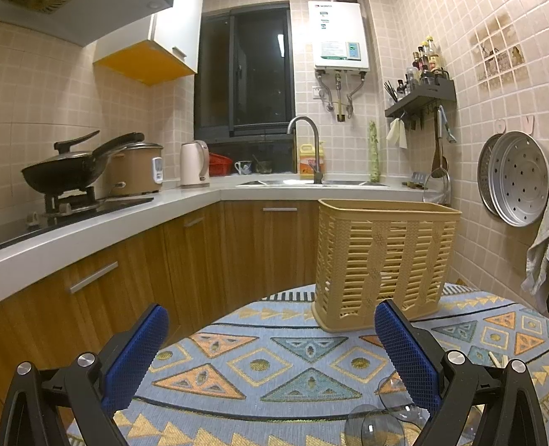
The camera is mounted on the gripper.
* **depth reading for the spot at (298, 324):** 29.5 centimetres
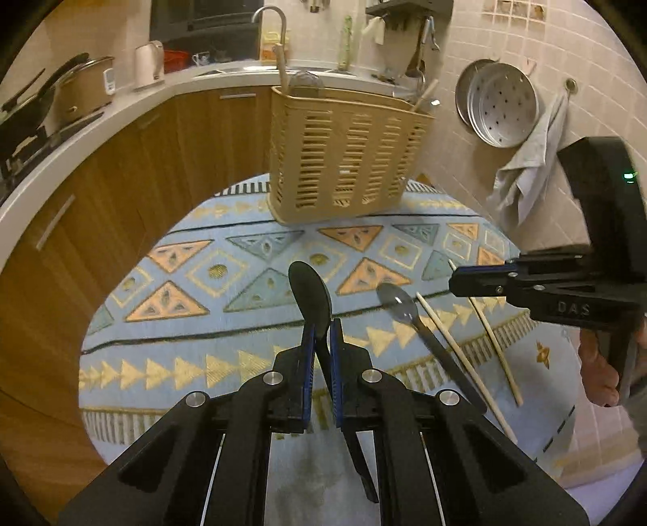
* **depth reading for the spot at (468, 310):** 24.1 centimetres
